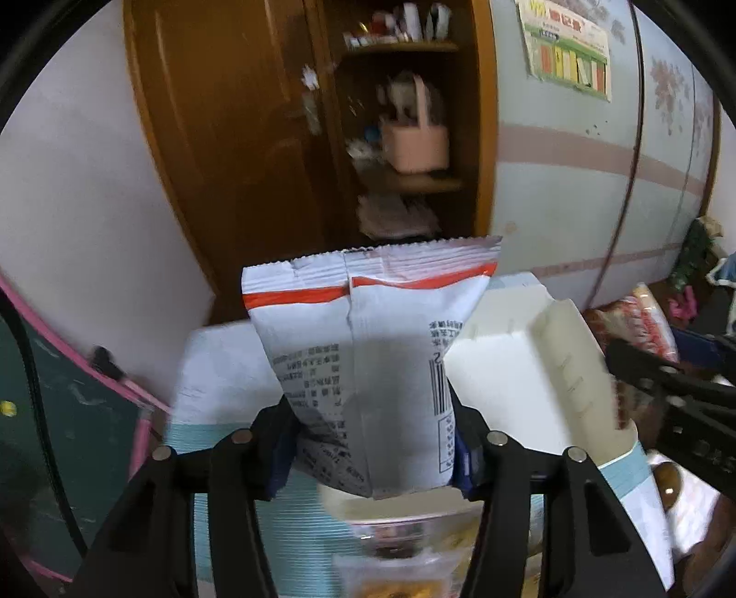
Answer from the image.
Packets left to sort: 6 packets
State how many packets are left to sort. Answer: 6 packets
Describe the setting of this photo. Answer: It is an indoor room with a table covered in white and teal, in front of a brown wooden door and shelves.
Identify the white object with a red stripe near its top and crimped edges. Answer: It is a sealed snack packet with printed text on it.
Quick sanity check: the white tray at (515, 373) more than 60 cm out from the camera? Reply YES or NO. Answer: NO
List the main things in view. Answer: In view are a white packet, black gripper fingers, a white tray, a table, a wooden door, shelves with a pink bag-like item, and a second gripper at the right.
what depth is the table at (221, 382) at
Tell me briefly. Answer: The scene depth at the table at (221, 382) is 38.0 cm.
